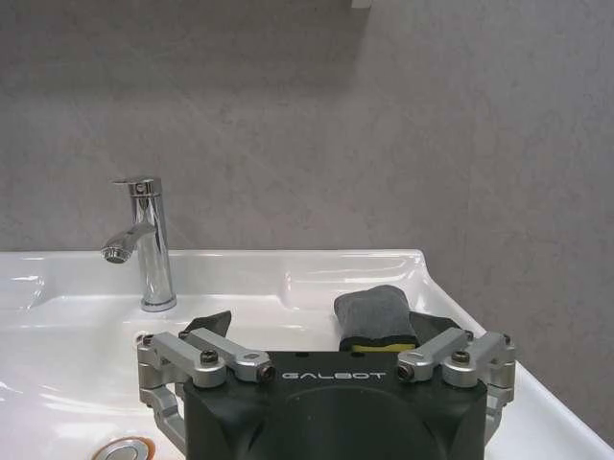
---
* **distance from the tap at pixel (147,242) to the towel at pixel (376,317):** 32 cm
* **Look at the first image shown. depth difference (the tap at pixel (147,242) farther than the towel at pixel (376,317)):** 11 cm
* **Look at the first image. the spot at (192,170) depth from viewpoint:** 58 cm
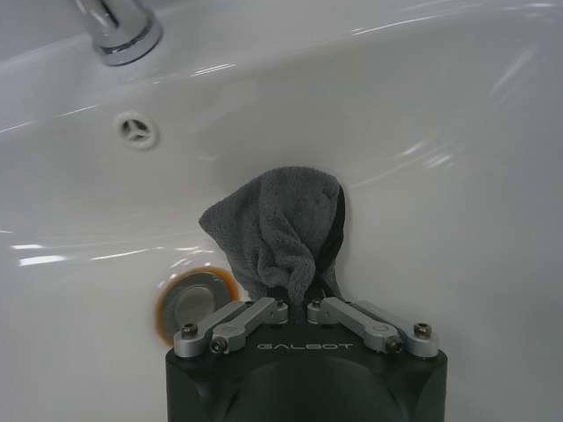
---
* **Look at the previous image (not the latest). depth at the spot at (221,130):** 57 cm
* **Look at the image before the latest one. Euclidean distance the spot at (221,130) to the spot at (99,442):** 45 cm
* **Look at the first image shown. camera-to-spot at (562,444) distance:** 24 cm
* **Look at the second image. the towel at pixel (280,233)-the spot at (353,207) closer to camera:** The towel at pixel (280,233)
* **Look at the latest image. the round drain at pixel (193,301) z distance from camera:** 26 cm
